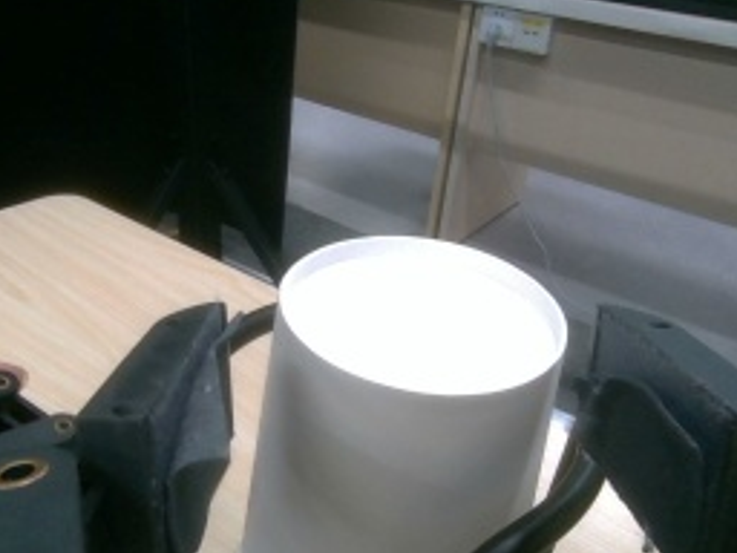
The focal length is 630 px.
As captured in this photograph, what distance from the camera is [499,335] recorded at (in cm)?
9.4

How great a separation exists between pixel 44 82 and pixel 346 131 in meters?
1.47

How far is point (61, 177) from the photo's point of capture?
1.30 m

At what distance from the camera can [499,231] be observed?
1937 mm

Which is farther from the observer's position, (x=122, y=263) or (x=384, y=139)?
(x=384, y=139)

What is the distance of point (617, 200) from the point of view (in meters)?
2.24

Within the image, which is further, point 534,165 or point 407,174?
point 407,174

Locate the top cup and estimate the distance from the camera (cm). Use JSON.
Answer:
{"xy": [410, 390], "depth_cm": 8.0}

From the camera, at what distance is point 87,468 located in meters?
0.07

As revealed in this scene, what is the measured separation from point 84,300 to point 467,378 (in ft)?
1.11

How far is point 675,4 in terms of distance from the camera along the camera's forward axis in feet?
2.93

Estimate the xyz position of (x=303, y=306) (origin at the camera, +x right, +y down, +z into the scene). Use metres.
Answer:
(-0.010, 0.005, 0.095)

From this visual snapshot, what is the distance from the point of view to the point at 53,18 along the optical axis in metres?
1.18

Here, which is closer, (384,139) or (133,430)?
(133,430)

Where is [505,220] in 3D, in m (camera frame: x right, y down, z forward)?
(0.430, -0.176, 2.005)

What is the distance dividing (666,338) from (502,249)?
1787 mm

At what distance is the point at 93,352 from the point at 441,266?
10.51 inches

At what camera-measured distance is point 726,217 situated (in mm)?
1370
